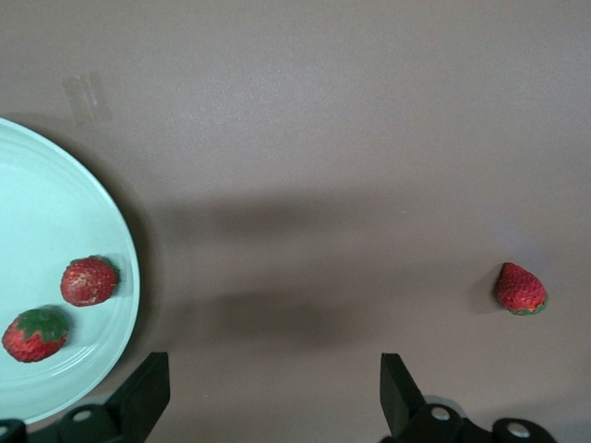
### would the gripper's fingertips end up short of the plate at (60, 217) after going 20 centimetres forward? True or false?
false

### Gripper stays still; the strawberry at (35, 336) moves. Left or right in the image to align?
right

### Camera directions only: what left/right, up/down and forward/back move takes the strawberry at (35, 336) to the plate at (60, 217)? Use centimeters.
right by 0.7 centimetres, then up by 7.3 centimetres, then forward by 1.2 centimetres

